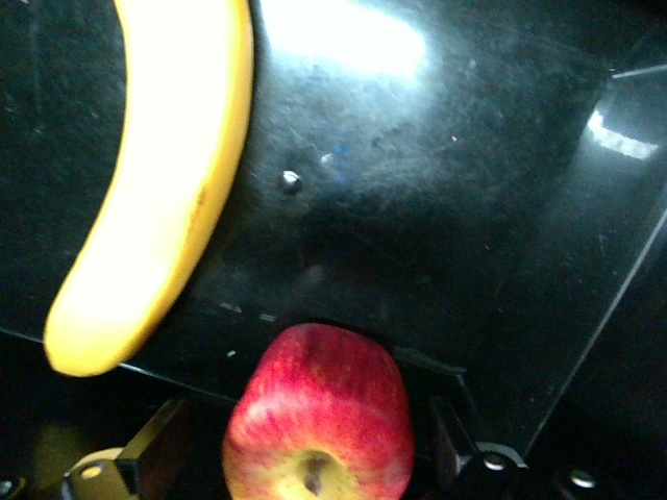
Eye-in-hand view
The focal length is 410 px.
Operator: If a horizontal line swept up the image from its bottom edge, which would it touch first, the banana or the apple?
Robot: The apple
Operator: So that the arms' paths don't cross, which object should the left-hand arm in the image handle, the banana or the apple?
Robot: The banana
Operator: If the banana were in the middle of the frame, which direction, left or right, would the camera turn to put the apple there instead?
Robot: Right
